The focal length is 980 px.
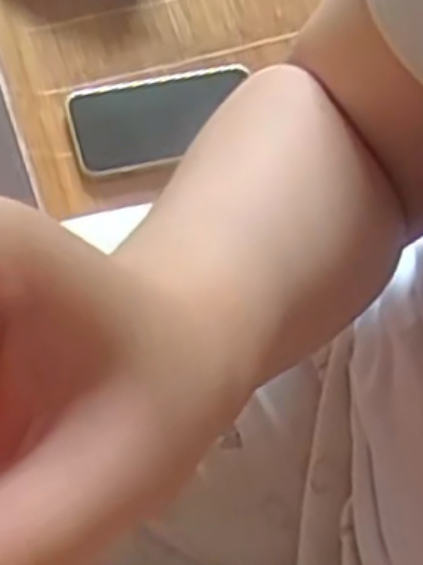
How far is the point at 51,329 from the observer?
175 mm

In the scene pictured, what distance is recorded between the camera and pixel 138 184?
72.8cm

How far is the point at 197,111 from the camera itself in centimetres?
73.9

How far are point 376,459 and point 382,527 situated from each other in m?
0.03

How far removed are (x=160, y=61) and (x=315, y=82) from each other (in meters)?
0.40

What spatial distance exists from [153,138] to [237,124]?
13.78 inches

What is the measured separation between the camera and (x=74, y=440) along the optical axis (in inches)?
6.87

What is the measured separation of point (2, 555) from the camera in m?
0.16

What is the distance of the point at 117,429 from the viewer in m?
0.18

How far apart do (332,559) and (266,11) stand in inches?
18.52

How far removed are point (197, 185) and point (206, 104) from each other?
16.35 inches

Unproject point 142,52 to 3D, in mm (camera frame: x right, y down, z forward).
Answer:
(-54, -181, 773)

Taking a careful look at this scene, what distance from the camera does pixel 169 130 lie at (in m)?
0.73

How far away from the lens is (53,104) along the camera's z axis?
73.8 centimetres

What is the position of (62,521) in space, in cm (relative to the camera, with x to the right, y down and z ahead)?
(-2.5, 4.0, 16.4)

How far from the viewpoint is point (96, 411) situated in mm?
179

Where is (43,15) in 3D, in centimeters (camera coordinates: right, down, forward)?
(-13.3, -21.0, 77.4)
